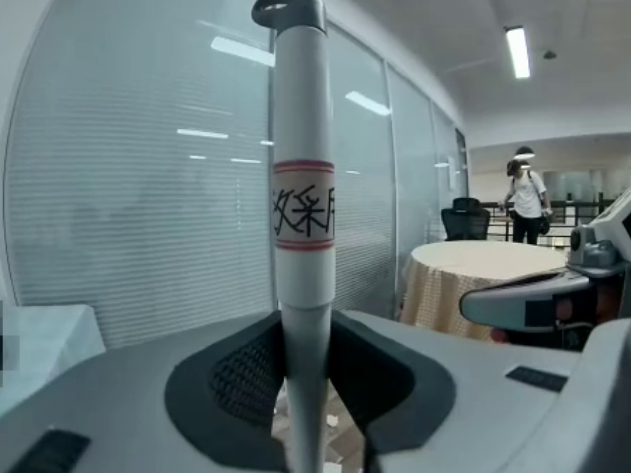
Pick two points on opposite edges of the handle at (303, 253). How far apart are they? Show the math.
Physical size: about 2.4 cm
Edges: (276, 256), (334, 251)
Apparent size = sqrt((334 - 276)^2 + (256 - 251)^2) = 58 px
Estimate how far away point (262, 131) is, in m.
0.940
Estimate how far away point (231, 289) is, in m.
0.863
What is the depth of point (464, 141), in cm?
319.4
